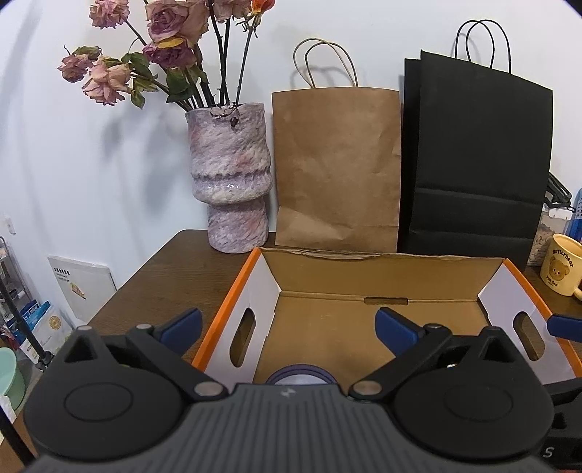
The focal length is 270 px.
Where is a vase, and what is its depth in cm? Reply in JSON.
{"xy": [231, 158], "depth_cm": 37.1}
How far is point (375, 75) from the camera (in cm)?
38.1
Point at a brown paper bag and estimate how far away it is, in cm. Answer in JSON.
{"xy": [336, 136], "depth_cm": 39.0}
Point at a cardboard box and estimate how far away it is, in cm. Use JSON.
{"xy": [314, 304], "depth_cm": 33.3}
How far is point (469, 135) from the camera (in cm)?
30.2
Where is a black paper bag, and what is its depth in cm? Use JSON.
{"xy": [477, 125], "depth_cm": 29.2}
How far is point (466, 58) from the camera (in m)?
0.324
